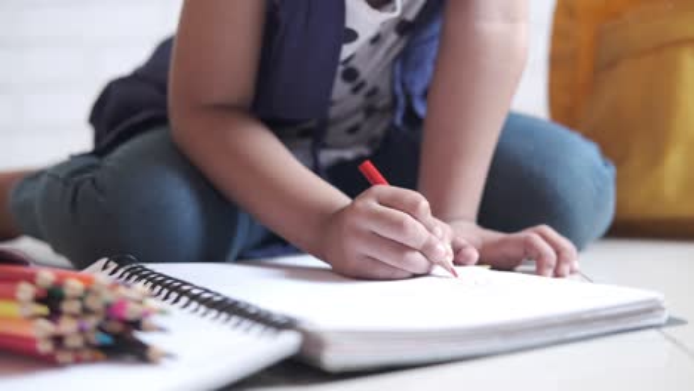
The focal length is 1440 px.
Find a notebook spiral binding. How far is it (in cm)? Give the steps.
Pixel: (196, 296)
Edge pixels: (104, 262), (294, 328)
Size in pixels = sqrt((294 - 104)^2 + (328 - 262)^2) = 201 px
True size ≈ 10.1 cm
Distance = focal length * true size / size in pixels = 1440 * 10.1 / 201 = 72.4 cm
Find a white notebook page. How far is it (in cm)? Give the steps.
Pixel: (404, 296)
Edge pixels: (150, 265), (653, 301)
Size in pixels = sqrt((653 - 150)^2 + (301 - 265)^2) = 504 px
True size ≈ 26.0 cm
Distance = focal length * true size / size in pixels = 1440 * 26.0 / 504 = 74.3 cm
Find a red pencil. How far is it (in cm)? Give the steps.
Pixel: (381, 181)
Edge pixels: (364, 162), (455, 276)
Size in pixels = sqrt((455 - 364)^2 + (276 - 162)^2) = 146 px
True size ≈ 8.5 cm
Distance = focal length * true size / size in pixels = 1440 * 8.5 / 146 = 83.8 cm
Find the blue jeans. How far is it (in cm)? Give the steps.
Pixel: (220, 230)
Edge pixels: (15, 212), (611, 176)
Size in pixels = sqrt((611 - 15)^2 + (212 - 176)^2) = 597 px
True size ≈ 41.2 cm
Distance = focal length * true size / size in pixels = 1440 * 41.2 / 597 = 99.4 cm
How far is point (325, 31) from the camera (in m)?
0.940
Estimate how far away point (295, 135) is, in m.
1.041
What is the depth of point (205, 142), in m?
0.927
